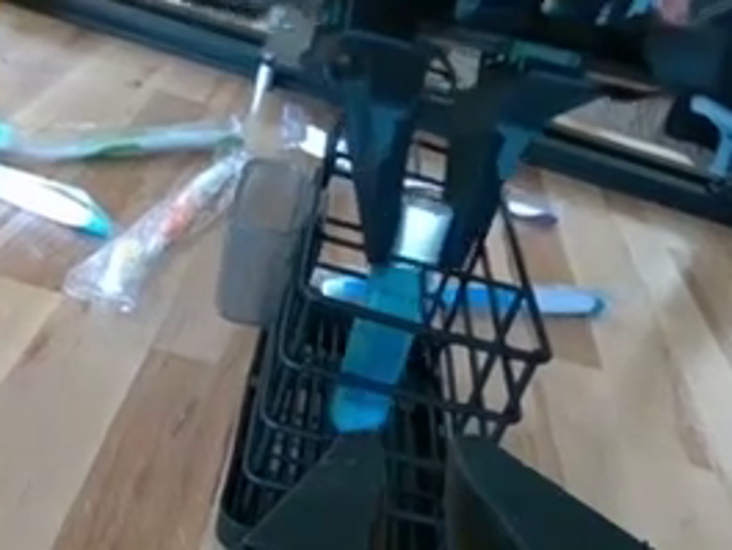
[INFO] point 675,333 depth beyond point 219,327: 5.4 inches.
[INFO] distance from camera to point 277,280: 12.5 inches.
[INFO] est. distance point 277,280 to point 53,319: 4.5 inches.
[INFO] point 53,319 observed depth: 14.6 inches.
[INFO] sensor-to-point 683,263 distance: 25.1 inches.
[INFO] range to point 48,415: 12.6 inches.
